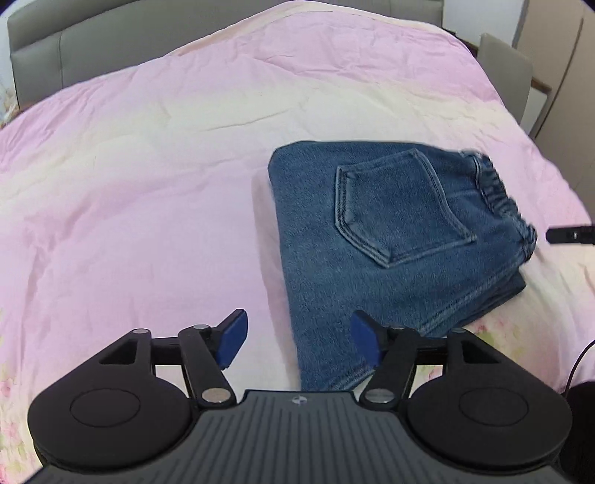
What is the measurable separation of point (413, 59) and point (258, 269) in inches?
26.89

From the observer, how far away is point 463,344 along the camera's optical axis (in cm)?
8.0

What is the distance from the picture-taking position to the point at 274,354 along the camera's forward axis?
0.693 ft

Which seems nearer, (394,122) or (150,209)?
(150,209)

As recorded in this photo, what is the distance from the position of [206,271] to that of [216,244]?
0.106 ft

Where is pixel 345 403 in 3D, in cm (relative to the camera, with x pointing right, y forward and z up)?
(1.0, 5.7, -3.8)

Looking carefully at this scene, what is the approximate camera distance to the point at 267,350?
213 mm

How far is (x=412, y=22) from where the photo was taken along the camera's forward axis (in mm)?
635

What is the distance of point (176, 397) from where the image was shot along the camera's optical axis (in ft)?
0.176

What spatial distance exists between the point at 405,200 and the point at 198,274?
219 mm

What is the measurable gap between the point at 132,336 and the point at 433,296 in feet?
0.697

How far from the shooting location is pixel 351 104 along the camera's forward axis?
0.457 meters

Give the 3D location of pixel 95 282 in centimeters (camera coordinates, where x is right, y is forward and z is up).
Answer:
(-22.7, 22.9, -4.2)

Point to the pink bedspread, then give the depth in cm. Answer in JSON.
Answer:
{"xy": [129, 187], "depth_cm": 31.2}

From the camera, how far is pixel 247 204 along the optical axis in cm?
30.4

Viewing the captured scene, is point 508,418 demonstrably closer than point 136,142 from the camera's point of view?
Yes

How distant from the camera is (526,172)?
41.1cm

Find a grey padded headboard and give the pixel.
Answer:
(93, 48)

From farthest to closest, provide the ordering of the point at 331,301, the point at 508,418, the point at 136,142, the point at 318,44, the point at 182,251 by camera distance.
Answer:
the point at 318,44
the point at 136,142
the point at 182,251
the point at 331,301
the point at 508,418
